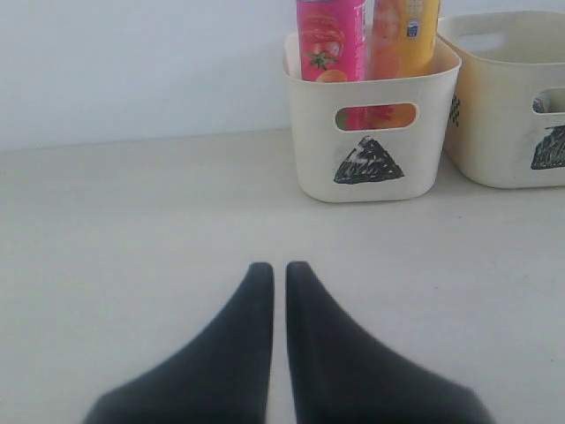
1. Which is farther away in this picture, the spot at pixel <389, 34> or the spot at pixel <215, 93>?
The spot at pixel <215, 93>.
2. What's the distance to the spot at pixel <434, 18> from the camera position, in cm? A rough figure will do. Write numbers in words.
Forty-four centimetres.
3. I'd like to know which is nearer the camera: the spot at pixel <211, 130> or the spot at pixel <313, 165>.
The spot at pixel <313, 165>.
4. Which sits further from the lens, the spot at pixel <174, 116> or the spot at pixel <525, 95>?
The spot at pixel <174, 116>.
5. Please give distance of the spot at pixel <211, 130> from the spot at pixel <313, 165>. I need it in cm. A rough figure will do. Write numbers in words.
Twenty-eight centimetres.
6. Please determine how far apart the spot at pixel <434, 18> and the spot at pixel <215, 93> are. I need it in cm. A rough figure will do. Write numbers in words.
Thirty-four centimetres.
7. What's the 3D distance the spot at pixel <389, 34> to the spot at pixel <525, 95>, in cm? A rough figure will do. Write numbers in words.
Fourteen centimetres.
